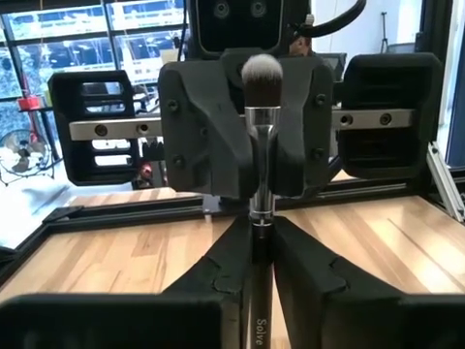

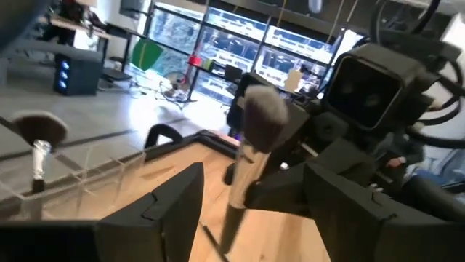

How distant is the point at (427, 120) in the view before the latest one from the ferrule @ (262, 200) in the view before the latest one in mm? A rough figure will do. 107
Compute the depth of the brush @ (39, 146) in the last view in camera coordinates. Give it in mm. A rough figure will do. 284
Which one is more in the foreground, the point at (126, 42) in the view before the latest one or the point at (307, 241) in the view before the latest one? point at (307, 241) in the view before the latest one
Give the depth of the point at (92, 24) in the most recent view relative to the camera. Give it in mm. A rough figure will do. 3176
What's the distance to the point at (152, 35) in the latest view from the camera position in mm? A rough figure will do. 4594
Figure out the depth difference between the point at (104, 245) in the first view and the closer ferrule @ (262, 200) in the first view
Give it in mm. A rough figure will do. 449
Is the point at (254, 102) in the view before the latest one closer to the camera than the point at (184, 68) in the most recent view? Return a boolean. True
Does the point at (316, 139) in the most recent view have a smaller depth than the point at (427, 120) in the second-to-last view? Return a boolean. False
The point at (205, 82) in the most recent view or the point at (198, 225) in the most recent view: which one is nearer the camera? point at (198, 225) in the most recent view
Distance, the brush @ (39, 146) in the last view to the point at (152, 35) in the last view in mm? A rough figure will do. 4919
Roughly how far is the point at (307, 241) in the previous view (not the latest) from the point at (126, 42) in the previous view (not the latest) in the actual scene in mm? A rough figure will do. 4178
